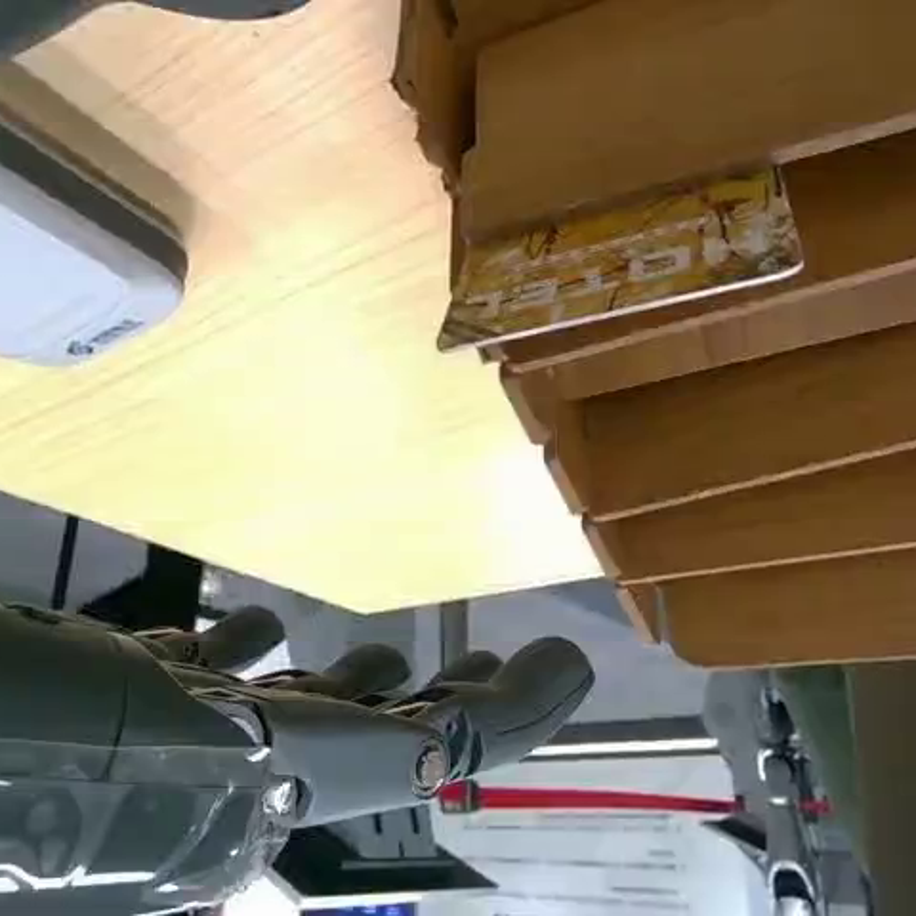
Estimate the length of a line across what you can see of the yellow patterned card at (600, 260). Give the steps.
Physical size ≈ 5.4 cm
Edge pixels: (453, 294), (794, 216)
Apparent size = √((794 − 453)² + (294 − 216)²) = 350 px
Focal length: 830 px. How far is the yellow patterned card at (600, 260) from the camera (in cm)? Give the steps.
Distance from the camera = focal length × physical size / apparent size = 830 × 5.4 / 350 = 12.8 cm
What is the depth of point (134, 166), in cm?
25.2
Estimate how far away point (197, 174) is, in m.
0.254
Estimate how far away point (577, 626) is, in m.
4.026
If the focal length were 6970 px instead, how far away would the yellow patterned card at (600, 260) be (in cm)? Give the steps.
Distance from the camera = focal length × physical size / apparent size = 6970 × 5.4 / 350 = 107.5 cm
